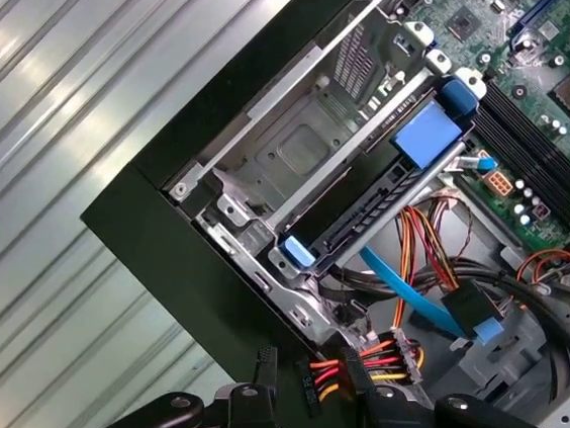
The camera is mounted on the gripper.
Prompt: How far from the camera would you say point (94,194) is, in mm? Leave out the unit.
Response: 360

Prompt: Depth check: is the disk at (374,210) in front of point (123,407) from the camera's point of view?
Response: Yes.

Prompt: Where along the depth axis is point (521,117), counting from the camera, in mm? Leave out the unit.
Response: 315

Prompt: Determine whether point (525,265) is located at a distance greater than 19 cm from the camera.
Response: Yes.

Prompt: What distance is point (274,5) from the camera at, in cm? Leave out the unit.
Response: 34.7

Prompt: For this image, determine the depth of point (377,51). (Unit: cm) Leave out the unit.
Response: 22.2

